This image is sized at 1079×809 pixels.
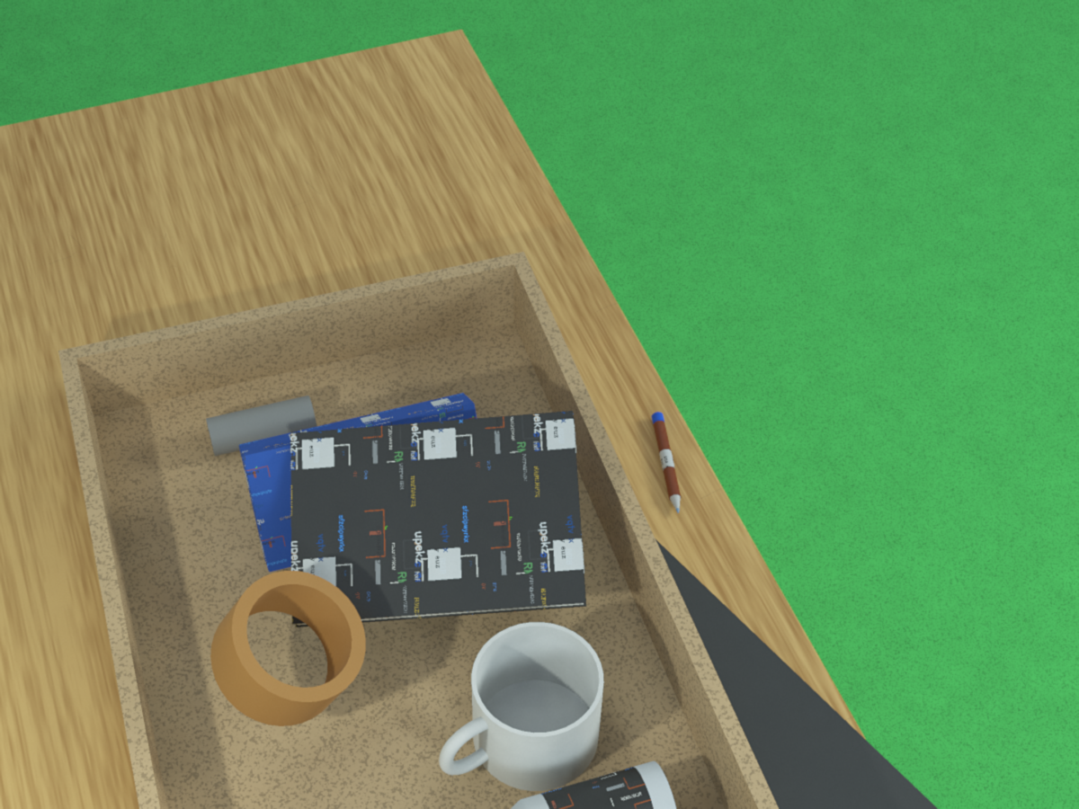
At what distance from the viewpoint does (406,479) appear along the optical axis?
1.20 meters

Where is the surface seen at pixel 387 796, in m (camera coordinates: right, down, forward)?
(-0.107, 0.278, 1.136)

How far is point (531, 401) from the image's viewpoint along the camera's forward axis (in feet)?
4.53

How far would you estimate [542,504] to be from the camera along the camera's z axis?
118.2 centimetres

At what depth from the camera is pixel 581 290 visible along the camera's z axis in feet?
4.84

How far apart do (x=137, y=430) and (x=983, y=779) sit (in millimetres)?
1334

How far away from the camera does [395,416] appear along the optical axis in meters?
1.25

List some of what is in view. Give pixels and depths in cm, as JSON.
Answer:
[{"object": "mug", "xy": [531, 698], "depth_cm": 118.5}]

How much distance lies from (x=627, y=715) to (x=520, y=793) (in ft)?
0.33

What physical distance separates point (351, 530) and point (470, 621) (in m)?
0.12

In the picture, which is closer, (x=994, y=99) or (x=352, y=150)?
(x=352, y=150)

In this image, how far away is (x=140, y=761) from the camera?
3.513ft

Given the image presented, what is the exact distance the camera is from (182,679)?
1.20m

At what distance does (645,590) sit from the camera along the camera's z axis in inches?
47.63

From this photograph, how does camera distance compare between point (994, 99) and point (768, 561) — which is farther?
point (994, 99)

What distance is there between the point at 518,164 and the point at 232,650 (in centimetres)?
67.7

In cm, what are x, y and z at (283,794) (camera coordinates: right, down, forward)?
(-18.1, 27.6, 113.6)

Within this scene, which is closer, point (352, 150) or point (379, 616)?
point (379, 616)
